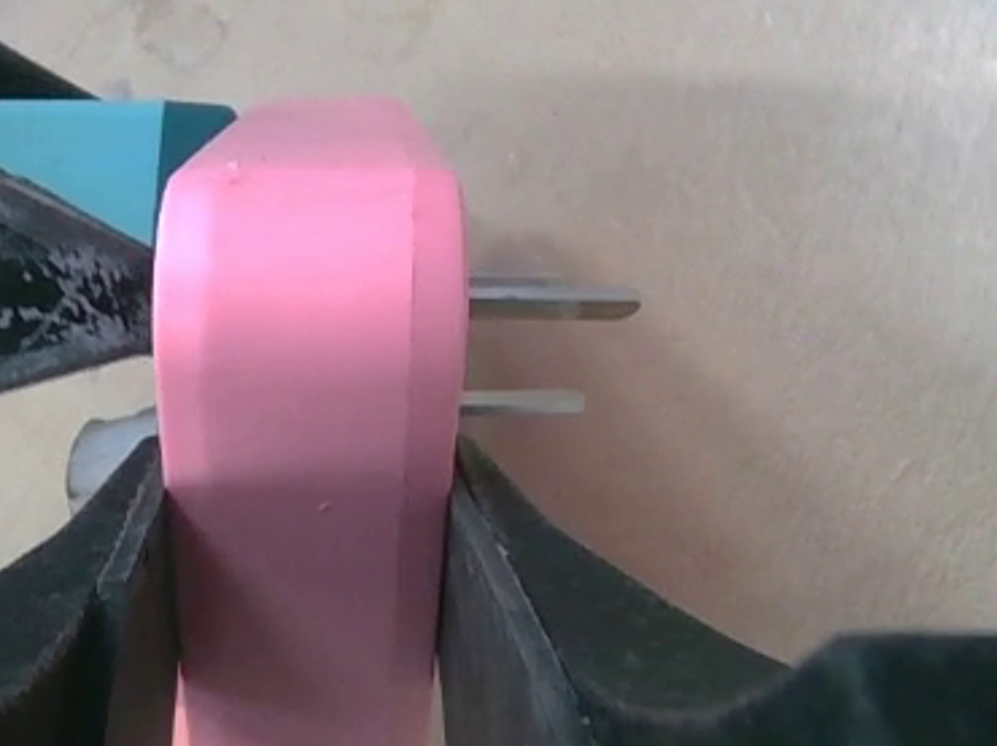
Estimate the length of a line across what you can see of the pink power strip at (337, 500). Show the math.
Physical size: about 2.8 cm
Edge pixels: (171, 500), (445, 500)
Size in the image = 445 - 171 = 274 px
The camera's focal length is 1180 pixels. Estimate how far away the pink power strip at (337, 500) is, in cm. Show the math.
Distance = focal length * physical size / size in the image = 1180 * 2.8 / 274 = 12.1 cm
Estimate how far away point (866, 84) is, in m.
0.194
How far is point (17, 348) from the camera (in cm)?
14.7
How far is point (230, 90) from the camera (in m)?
0.360
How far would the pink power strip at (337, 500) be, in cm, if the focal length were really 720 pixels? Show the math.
Distance = focal length * physical size / size in the image = 720 * 2.8 / 274 = 7.4 cm
